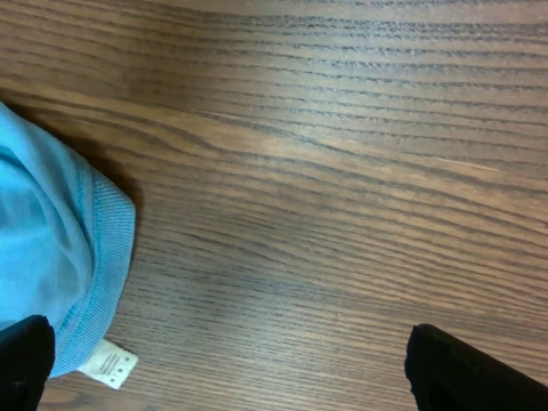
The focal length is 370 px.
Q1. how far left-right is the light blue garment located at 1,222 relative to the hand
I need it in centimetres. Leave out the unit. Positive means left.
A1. 10.2

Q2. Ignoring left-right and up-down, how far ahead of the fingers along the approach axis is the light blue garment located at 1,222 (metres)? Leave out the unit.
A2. 0.074

